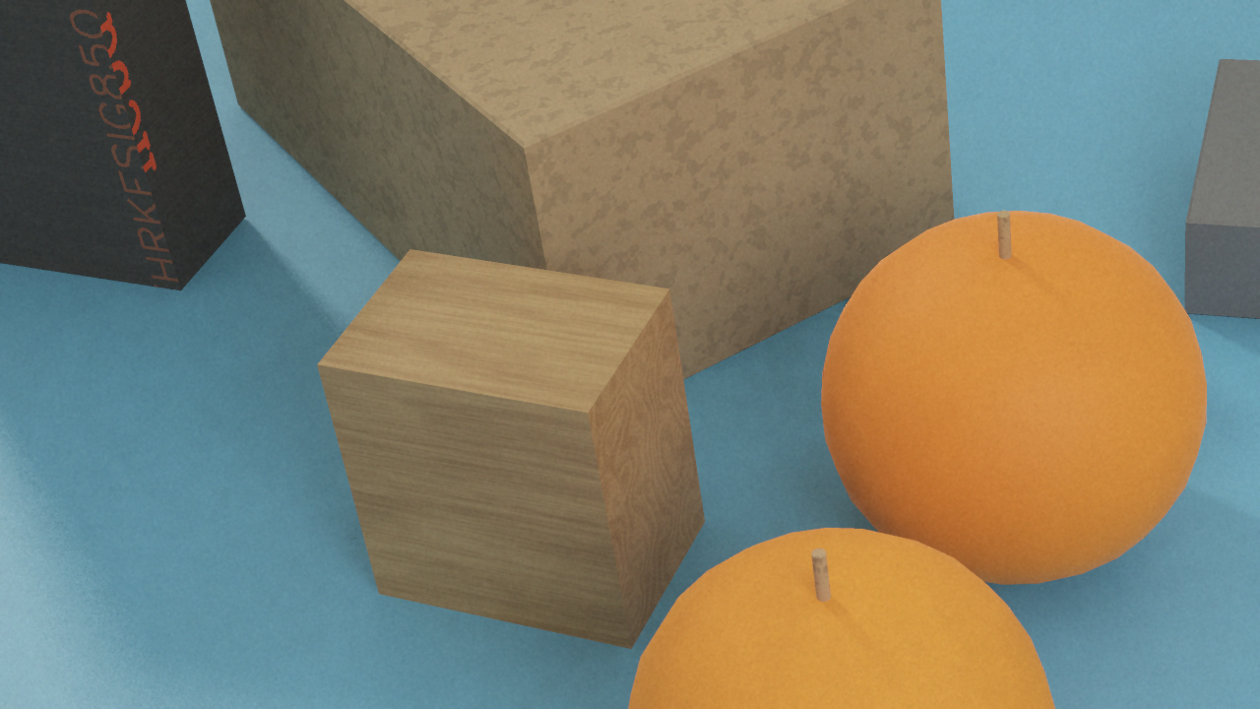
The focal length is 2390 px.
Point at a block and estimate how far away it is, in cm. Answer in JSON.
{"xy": [518, 443], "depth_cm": 48.4}
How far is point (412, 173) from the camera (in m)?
0.594
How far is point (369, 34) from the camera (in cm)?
57.7
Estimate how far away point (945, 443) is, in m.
0.467
